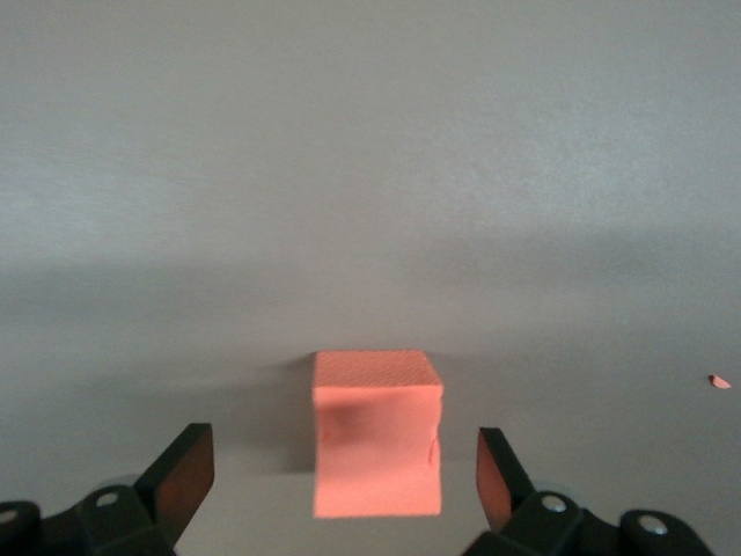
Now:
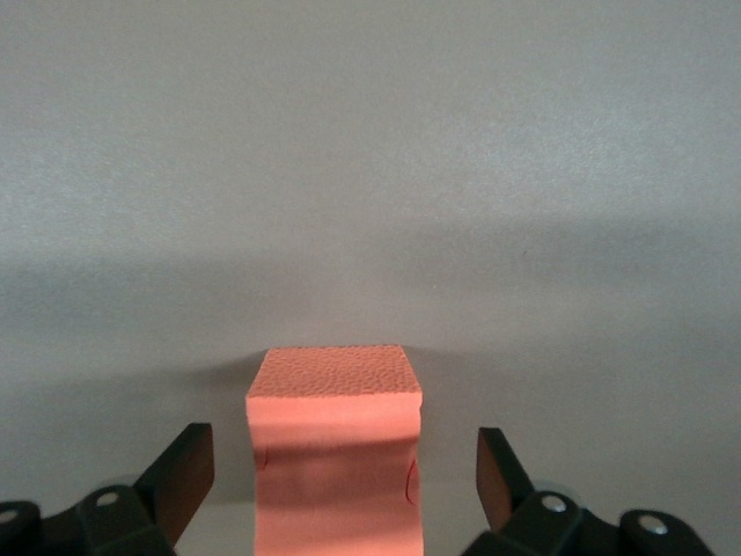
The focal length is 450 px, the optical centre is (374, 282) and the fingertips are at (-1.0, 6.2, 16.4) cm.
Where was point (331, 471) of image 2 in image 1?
[374, 446]
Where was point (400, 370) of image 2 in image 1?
[424, 368]
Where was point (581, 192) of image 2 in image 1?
[583, 202]
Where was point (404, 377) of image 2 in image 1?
[428, 374]
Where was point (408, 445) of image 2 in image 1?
[430, 427]
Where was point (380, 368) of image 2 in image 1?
[408, 367]
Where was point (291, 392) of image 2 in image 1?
[344, 384]
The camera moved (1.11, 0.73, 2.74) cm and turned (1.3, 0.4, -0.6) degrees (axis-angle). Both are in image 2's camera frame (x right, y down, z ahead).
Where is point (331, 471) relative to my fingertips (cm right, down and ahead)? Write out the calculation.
Same point in image 1: (374, 446)
Lens distortion: small
Without the rotation = (374, 446) rotated by (-1.3, -0.4, 0.6) degrees = (369, 458)
Parallax in x = 369 - 331 = 38 px
Pixels from centre = 369 - 374 = -5 px
Depth = (focal length × move right - pixels from centre × move ahead) / parallax = (450 × 1.11 - (-5) × 2.74) / 38 = (499.5 - (-13.7)) / 38 = 513.2 / 38 = 13.5 cm
Right of the camera = (x - centre x) × depth / focal length = (331 - 374) × 13.5 / 450 = -1.3 cm
Down from the camera = (y - centre y) × depth / focal length = (471 - 282) × 13.5 / 450 = 5.7 cm
Offset = (right, down, depth) - fingertips = (-1.3, 5.7, 13.5) - (-1.0, 6.2, 16.4) = (-0.3, -0.5, -2.9) cm
If I closed now, would that point be between the fingertips? maybe
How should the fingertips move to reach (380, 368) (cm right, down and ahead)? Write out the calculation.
Same point in image 1: (408, 367)
Lens distortion: small
Without the rotation = (408, 367) rotated by (-1.3, -0.4, 0.6) degrees = (404, 378)
Parallax in x = 404 - 380 = 24 px
Pixels from centre = 404 - 374 = 30 px
Depth = (focal length × move right - pixels from centre × move ahead) / parallax = (450 × 1.11 - 30 × 2.74) / 24 = (499.5 - 82.2) / 24 = 417.3 / 24 = 17.4 cm
Right of the camera = (x - centre x) × depth / focal length = (380 - 374) × 17.4 / 450 = 0.2 cm
Down from the camera = (y - centre y) × depth / focal length = (368 - 282) × 17.4 / 450 = 3.3 cm
Offset = (right, down, depth) - fingertips = (0.2, 3.3, 17.4) - (-1.0, 6.2, 16.4) = (1.2, -2.9, 1.0) cm
If I closed now, would that point be between the fingertips? no
